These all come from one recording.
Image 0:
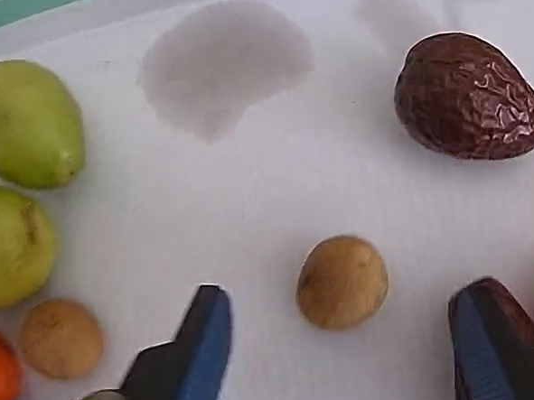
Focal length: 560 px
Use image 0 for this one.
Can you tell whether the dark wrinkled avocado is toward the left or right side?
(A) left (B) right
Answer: (B) right
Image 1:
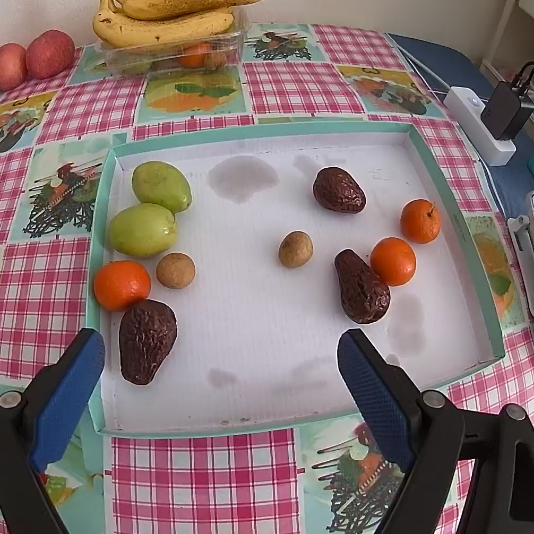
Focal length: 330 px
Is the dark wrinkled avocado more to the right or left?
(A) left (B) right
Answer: (A) left
